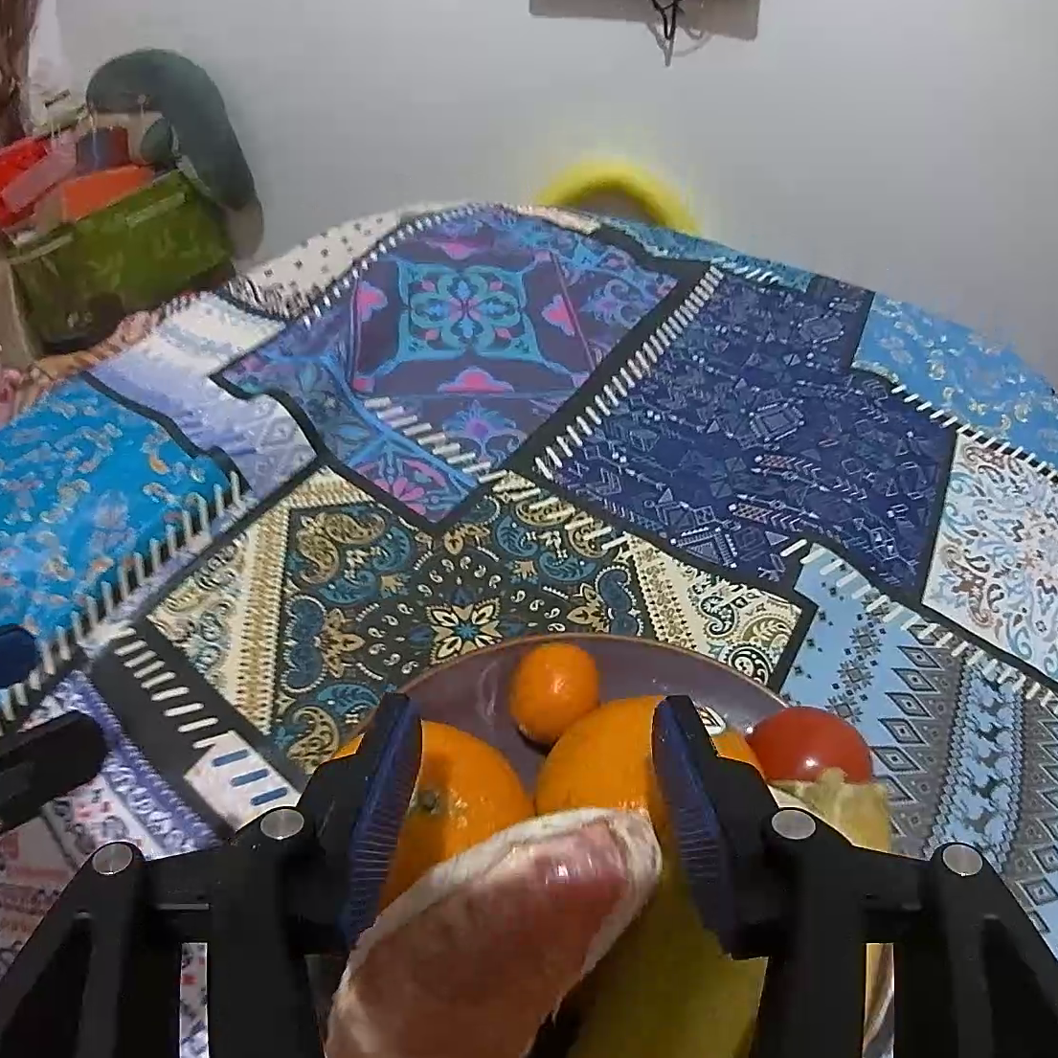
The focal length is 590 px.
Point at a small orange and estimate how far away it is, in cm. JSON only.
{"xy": [552, 686], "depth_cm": 18.2}
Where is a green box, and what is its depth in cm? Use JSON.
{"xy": [110, 251], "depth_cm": 90.5}
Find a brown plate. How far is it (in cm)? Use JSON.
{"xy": [474, 679], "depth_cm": 20.3}
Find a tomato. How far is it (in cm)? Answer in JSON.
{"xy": [809, 744], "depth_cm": 15.9}
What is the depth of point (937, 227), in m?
0.779
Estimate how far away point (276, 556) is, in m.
0.248
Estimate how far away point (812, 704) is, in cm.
21.6
